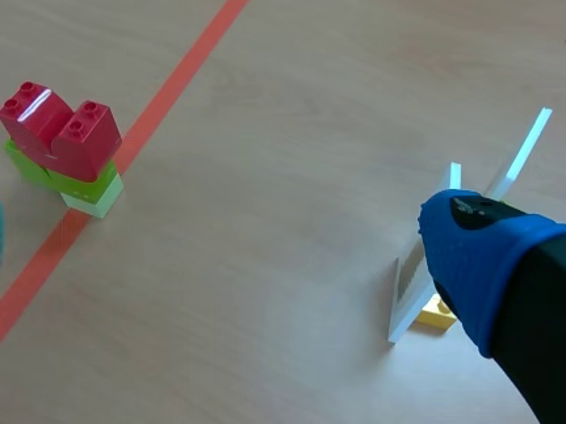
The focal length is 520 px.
Which object lies further away from the lens, the point at (436, 205) or the point at (489, 167)? the point at (489, 167)
So how far is the point at (160, 250) from the point at (373, 45)? 28.8 cm
What distance is the point at (160, 250) from the camera at? 37.3 cm
How far does the camera sit from the point at (384, 251)? 38.2 cm
What's the range from the camera to the point at (21, 267)? 36.0 cm
Estimate how far the point at (21, 267) lies from the point at (384, 251) in the physical scene. 26.2 cm
